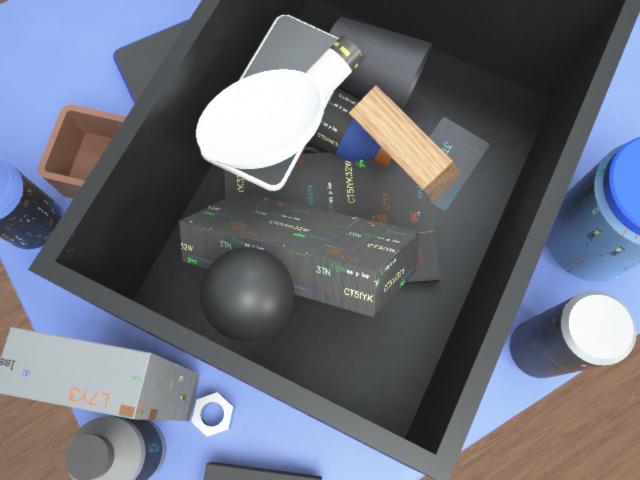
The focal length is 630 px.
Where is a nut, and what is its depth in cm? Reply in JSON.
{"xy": [201, 408], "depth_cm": 53.6}
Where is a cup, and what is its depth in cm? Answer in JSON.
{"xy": [383, 60], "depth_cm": 54.1}
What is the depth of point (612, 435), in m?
1.342
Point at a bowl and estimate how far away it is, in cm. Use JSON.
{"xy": [261, 119], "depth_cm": 50.4}
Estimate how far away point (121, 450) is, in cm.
45.1
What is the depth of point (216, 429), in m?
0.531
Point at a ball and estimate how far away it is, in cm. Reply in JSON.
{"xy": [247, 294], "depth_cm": 41.3}
